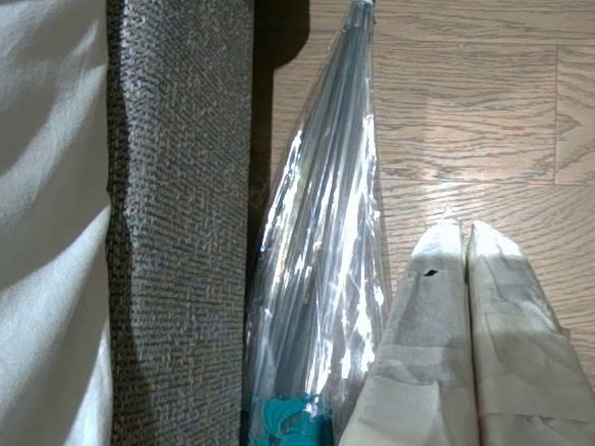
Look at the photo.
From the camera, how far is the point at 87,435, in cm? The point at 87,435 appears at a camera distance of 26.9 cm.
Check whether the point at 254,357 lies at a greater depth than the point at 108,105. Yes
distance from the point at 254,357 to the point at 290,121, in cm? The point at 290,121 lies at a distance from the point at 254,357 of about 23.2 cm.
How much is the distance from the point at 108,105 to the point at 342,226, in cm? The 3D distance between the point at 108,105 and the point at 342,226 comes to 30.5 cm.
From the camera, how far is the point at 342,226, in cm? Looking through the camera, the point at 342,226 is about 59.3 cm away.
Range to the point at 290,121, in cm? Relative to the camera, the point at 290,121 sits at a depth of 65.2 cm.
